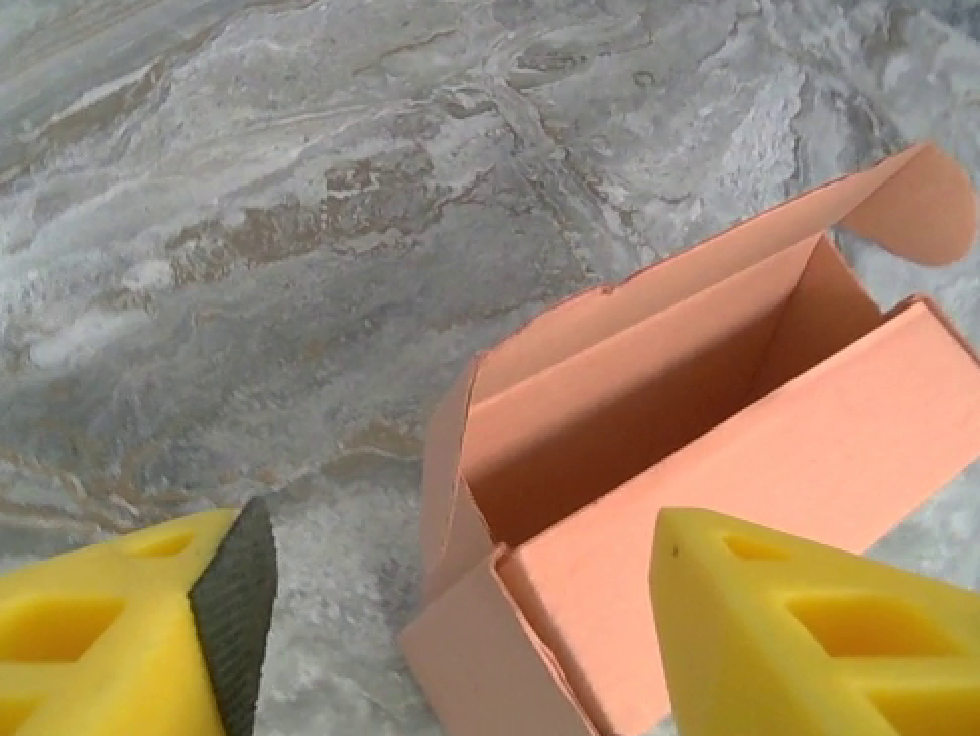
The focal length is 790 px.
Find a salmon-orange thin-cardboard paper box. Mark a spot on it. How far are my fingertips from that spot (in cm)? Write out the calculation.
Where the fingertips would meet: at (456, 553), depth ≈ 9.3 cm
Salmon-orange thin-cardboard paper box: at (739, 380), depth ≈ 26.0 cm
Forward = object depth − fingertip depth = 26.0 − 9.3 = 16.7 cm
Right of the fingertips ≈ 9.5 cm
Down from the fingertips ≈ 0.6 cm
Total distance = √(forward² + right² + down²) = √(16.7² + 9.5² + 0.6²) = 19.2 cm
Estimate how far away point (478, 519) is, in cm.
16.1
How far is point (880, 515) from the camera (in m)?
0.180
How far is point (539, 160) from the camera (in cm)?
36.5
